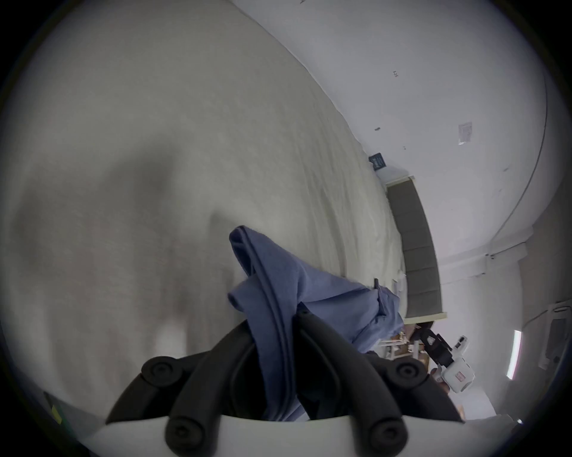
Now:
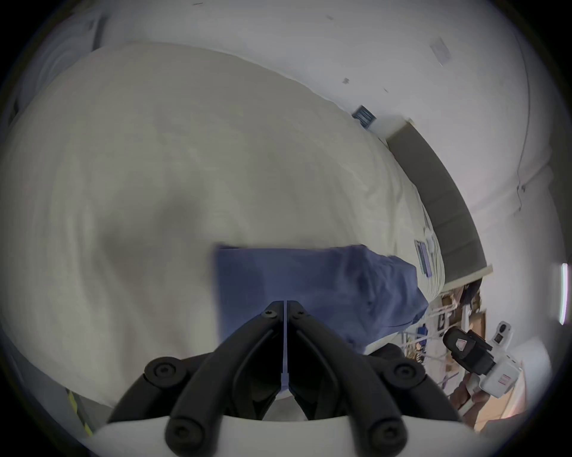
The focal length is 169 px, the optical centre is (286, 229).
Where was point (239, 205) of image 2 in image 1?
[327, 240]
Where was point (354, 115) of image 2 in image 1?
[370, 158]
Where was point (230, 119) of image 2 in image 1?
[317, 158]
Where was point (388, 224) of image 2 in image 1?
[380, 264]
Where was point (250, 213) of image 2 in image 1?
[331, 248]
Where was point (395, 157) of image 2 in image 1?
[390, 204]
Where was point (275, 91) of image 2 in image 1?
[332, 129]
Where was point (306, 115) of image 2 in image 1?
[349, 161]
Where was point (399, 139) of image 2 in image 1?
[397, 190]
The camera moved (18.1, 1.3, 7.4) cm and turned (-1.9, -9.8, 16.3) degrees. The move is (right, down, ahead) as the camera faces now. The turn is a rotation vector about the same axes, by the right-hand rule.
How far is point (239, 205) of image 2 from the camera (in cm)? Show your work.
In image 1: (327, 240)
Lens distortion: small
With the camera's turn undone = (327, 240) rotated by (1.9, 9.8, -16.3) degrees = (360, 218)
Disparity in x = 360 - 239 = 121 px
Pixels from centre = 360 - 286 = 74 px
Depth = (focal length * move right - pixels from centre * move ahead) / disparity = (169 * 18.1 - 74 * 7.4) / 121 = (3058.9 - 547.6) / 121 = 2511.3 / 121 = 20.8 cm
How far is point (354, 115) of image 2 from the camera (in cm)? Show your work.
In image 1: (370, 158)
Lens distortion: too large to triangulate
Depth by eye ~ 99.5 cm
